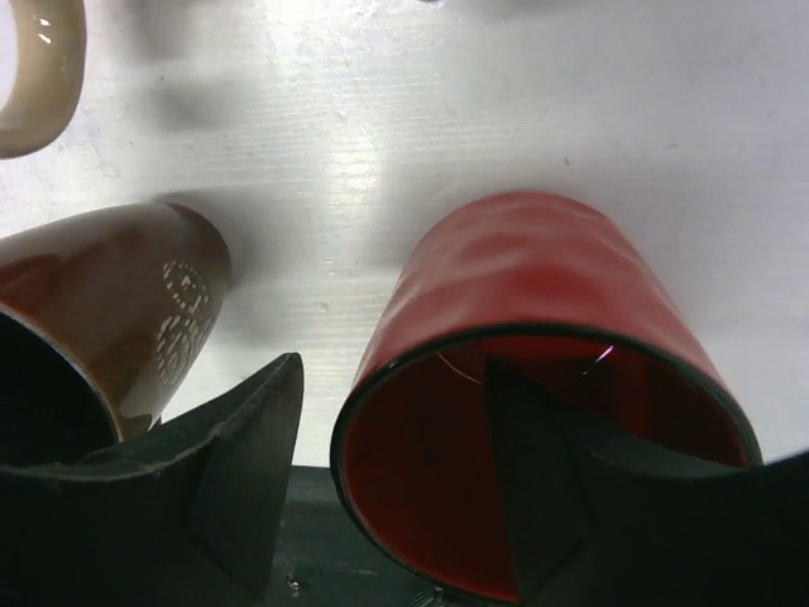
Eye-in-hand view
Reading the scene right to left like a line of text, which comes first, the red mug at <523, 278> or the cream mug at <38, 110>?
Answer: the red mug
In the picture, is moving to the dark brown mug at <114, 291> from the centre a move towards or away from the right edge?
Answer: away from
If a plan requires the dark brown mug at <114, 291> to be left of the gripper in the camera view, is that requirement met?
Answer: yes
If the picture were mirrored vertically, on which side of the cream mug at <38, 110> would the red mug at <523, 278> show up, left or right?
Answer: right
